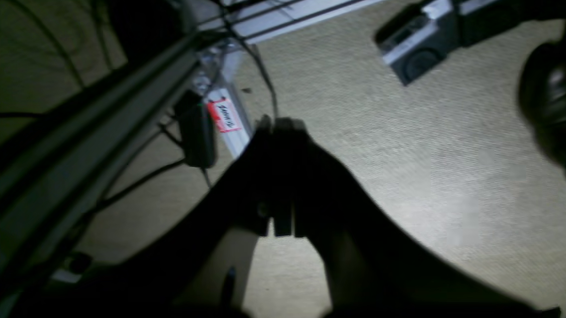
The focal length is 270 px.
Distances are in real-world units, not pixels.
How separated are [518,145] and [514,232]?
0.30 metres

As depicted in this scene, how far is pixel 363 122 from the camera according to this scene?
0.66 m

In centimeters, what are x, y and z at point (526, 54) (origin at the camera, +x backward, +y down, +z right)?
(-54.7, -21.7, 50.8)

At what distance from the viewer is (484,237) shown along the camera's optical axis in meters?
0.81

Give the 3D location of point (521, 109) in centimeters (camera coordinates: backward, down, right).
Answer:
(-60.2, -11.4, 54.3)

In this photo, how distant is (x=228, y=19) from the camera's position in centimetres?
49.2

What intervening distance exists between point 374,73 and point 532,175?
20.29 inches

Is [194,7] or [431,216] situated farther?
[431,216]

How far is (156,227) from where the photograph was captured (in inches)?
38.72

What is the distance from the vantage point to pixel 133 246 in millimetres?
1050

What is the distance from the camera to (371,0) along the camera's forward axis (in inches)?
17.78

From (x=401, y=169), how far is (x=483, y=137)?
0.20 meters

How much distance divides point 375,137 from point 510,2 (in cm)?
35.0

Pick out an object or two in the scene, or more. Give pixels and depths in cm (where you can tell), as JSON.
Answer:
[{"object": "labelled table leg", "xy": [225, 118], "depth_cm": 59.6}, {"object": "metal frame rail", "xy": [93, 122]}]

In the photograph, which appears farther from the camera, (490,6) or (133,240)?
(133,240)

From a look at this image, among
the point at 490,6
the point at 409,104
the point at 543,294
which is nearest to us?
the point at 490,6

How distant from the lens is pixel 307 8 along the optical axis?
470mm

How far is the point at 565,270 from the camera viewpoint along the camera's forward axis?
0.86 m
